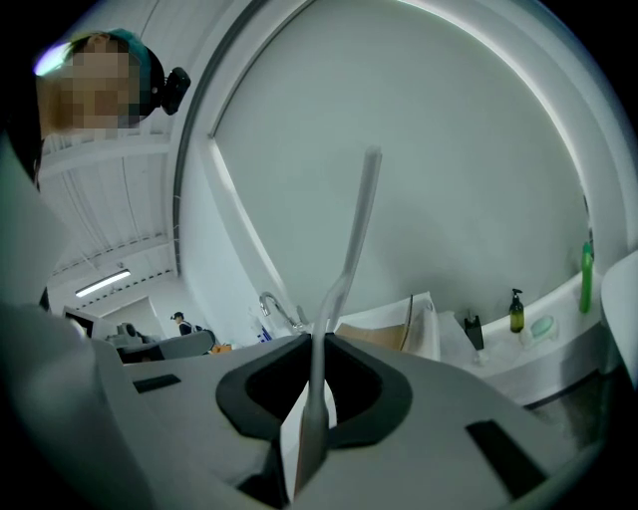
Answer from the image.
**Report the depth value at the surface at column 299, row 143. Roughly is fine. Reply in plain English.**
The surface at column 299, row 143 appears at a camera distance of 61 centimetres.

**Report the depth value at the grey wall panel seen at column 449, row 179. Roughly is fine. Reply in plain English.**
The grey wall panel seen at column 449, row 179 appears at a camera distance of 36 centimetres.

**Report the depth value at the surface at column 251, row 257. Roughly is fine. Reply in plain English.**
The surface at column 251, row 257 appears at a camera distance of 89 centimetres.

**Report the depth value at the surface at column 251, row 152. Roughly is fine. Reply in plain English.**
The surface at column 251, row 152 appears at a camera distance of 79 centimetres.

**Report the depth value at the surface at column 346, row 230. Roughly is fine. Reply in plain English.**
The surface at column 346, row 230 appears at a camera distance of 61 centimetres.

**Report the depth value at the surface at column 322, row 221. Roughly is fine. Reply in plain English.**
The surface at column 322, row 221 appears at a camera distance of 66 centimetres.

